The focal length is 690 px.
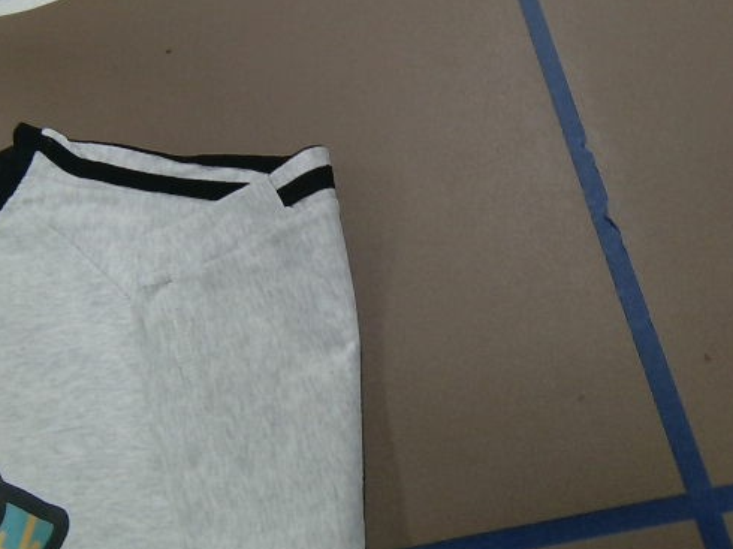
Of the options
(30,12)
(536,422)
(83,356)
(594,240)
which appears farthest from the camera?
(30,12)

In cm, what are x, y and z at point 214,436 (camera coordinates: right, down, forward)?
(-7.4, 7.8, 33.0)

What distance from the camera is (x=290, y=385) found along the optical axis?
1.088 ft

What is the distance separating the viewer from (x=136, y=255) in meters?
0.38

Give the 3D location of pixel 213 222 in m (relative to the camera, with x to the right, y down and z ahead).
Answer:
(-0.083, -0.028, 0.375)

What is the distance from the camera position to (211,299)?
360mm

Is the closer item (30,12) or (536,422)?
(536,422)

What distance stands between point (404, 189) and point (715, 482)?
19.6cm

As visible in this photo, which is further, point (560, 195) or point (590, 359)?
point (560, 195)

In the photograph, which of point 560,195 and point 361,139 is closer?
point 560,195

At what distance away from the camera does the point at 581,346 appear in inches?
12.28

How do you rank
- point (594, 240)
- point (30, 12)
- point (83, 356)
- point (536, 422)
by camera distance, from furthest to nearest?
point (30, 12), point (83, 356), point (594, 240), point (536, 422)

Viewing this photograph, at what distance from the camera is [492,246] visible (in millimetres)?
340

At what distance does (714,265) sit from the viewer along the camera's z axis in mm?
314

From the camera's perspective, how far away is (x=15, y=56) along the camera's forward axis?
18.47 inches

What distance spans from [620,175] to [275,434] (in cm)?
20.7

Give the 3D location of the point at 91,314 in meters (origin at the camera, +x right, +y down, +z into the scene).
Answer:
(-0.150, 0.022, 0.373)

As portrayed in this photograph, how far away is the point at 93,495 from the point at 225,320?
0.350 feet

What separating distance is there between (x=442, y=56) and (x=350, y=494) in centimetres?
24.2

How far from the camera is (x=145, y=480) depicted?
329 mm

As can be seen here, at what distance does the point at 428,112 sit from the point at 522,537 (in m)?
0.22

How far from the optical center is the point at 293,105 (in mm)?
402

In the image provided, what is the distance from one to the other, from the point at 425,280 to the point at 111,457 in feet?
0.59
